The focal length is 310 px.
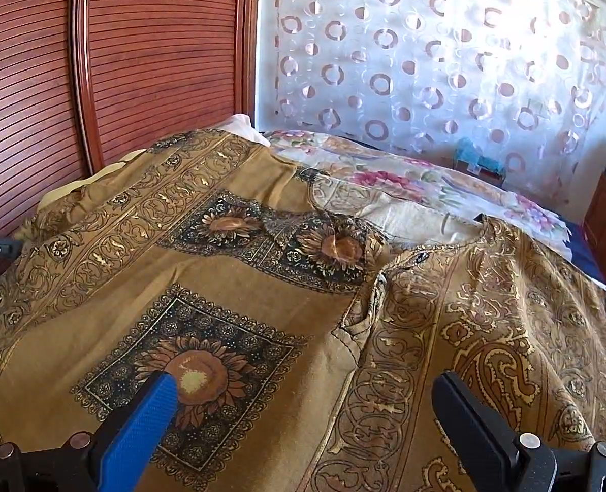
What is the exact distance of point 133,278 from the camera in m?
0.21

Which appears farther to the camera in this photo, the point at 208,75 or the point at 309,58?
the point at 309,58

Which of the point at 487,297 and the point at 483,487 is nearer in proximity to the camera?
the point at 483,487

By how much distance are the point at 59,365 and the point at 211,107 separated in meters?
1.11

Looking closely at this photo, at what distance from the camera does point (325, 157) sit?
1214mm

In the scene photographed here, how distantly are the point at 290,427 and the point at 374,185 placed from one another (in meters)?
1.00

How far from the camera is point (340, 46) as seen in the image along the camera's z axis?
5.545 feet

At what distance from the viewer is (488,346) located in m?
0.14

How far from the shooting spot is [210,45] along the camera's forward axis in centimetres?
92.0

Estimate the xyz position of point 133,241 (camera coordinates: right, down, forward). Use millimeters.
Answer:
(-143, -8, 238)

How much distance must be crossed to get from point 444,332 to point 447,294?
0.04m

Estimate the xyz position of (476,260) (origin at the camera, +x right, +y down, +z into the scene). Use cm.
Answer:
(15.3, 0.9, 24.7)

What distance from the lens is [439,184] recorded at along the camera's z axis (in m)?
1.09

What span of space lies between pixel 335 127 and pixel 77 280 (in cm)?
202.6

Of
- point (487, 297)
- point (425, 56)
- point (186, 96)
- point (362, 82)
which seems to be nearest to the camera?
point (487, 297)

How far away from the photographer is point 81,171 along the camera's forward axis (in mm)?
672

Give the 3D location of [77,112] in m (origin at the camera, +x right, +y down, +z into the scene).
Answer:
(-0.565, -0.363, 0.591)

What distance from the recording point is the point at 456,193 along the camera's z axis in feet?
3.46

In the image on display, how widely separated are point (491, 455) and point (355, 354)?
110 mm

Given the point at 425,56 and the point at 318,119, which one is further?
the point at 318,119

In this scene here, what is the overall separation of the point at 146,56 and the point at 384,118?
150.1 centimetres

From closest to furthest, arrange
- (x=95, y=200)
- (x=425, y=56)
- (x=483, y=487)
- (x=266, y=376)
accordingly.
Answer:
(x=483, y=487) < (x=266, y=376) < (x=95, y=200) < (x=425, y=56)

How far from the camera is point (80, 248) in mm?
209
